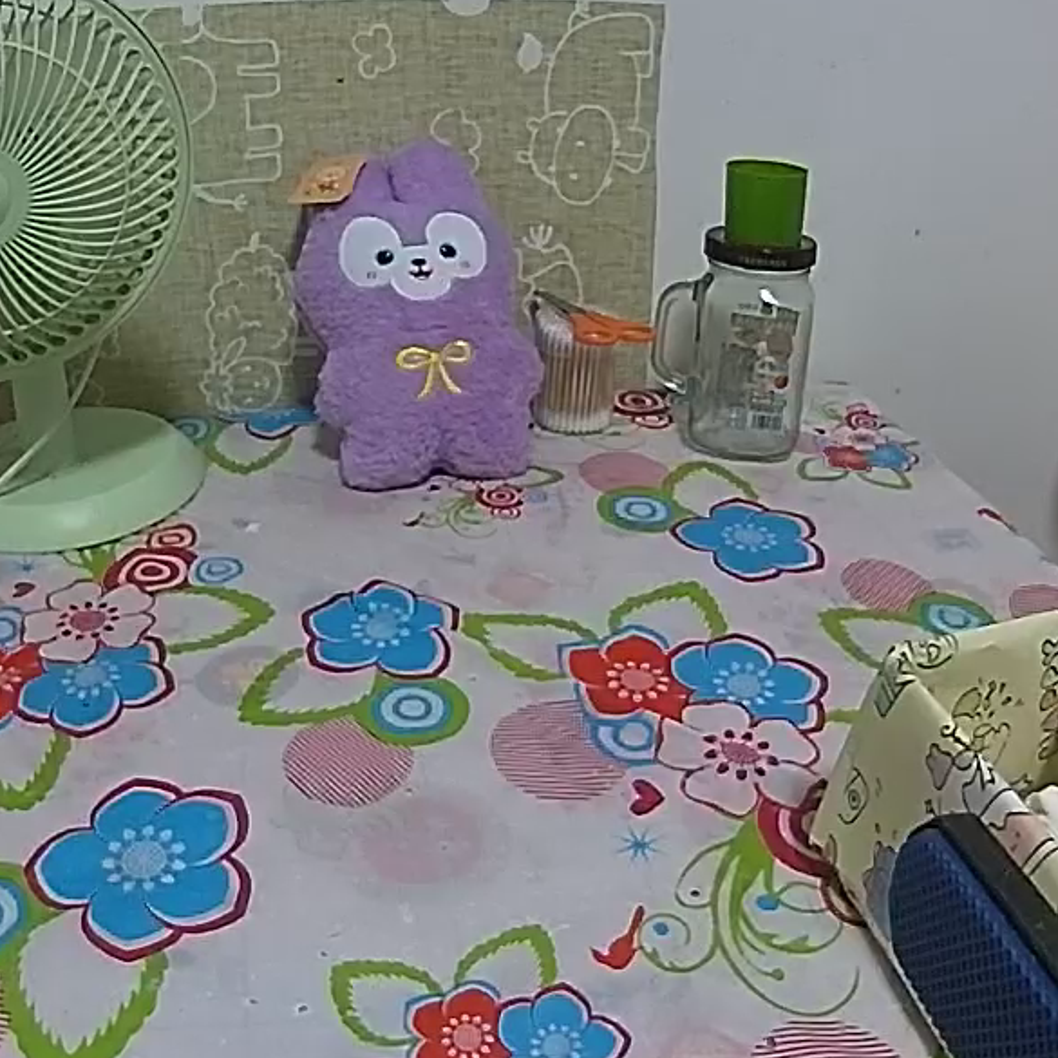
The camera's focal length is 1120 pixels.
- Suppose the planner flips the frame vertically. Which side, left or right, holds the green lid?
- Right
- Which side of the frame, left or right, would you cut away to lose the green lid while keeping the purple plush bunny?
- Right
